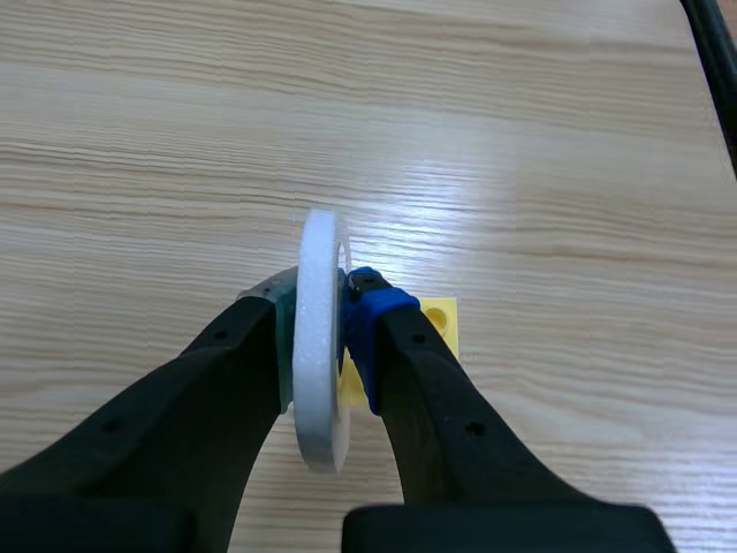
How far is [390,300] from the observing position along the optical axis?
0.335 ft

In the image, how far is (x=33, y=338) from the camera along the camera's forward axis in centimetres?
18.9

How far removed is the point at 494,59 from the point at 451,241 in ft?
0.444

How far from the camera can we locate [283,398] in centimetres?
11.1

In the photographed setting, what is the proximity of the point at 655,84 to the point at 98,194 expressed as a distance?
1.112ft

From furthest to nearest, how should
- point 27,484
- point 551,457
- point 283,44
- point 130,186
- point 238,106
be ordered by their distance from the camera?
point 283,44 → point 238,106 → point 130,186 → point 551,457 → point 27,484

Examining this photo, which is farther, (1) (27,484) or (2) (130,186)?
(2) (130,186)

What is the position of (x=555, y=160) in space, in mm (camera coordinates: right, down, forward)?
(104, -65, 258)

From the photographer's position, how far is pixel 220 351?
0.081 metres

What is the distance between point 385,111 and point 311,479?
7.67 inches

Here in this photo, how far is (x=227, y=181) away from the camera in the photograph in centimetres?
22.8

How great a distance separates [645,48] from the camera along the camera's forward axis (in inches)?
11.96

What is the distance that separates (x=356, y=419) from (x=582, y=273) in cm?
13.7

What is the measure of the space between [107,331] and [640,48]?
364 mm

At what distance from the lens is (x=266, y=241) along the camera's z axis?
21.9cm

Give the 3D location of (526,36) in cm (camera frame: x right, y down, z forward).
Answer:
(10.1, -15.7, 29.4)

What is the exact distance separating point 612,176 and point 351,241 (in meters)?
0.158

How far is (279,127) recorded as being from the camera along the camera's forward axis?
0.802 feet

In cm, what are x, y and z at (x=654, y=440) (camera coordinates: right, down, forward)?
(12.9, 7.6, 20.4)

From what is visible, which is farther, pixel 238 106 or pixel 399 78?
pixel 399 78

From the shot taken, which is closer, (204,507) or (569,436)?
(204,507)

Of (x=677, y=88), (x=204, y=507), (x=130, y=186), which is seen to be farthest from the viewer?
(x=677, y=88)

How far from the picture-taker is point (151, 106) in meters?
0.239
